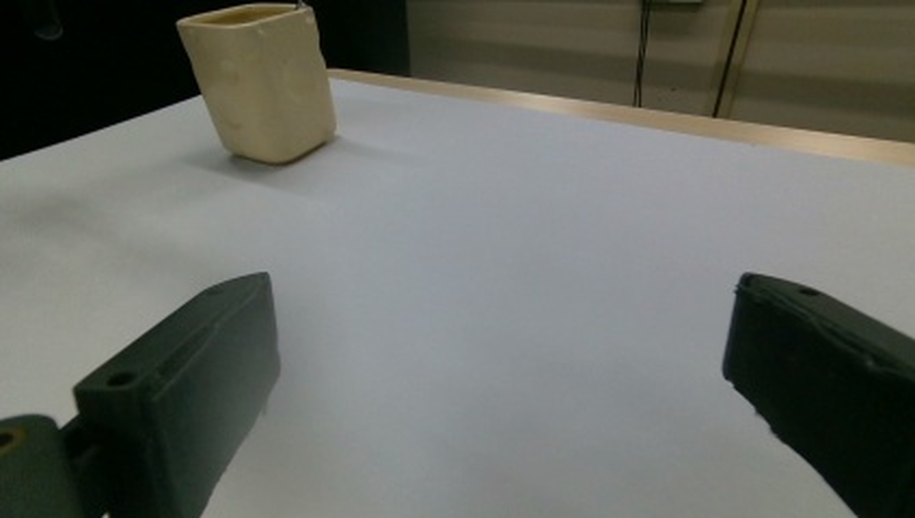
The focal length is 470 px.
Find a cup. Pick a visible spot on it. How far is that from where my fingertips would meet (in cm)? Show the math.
Where the fingertips would meet: at (493, 285), depth ≈ 11.2 cm
Cup: at (253, 48), depth ≈ 33.2 cm
Forward = object depth − fingertip depth = 33.2 − 11.2 = 22.0 cm
Right of the fingertips ≈ -15.3 cm
Down from the fingertips ≈ -15.6 cm
Distance = √(forward² + right² + down²) = √(22.0² + (-15.3)² + (-15.6)²) = 31.0 cm
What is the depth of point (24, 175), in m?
0.415
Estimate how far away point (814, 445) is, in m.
0.073
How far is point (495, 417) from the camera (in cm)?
18.5
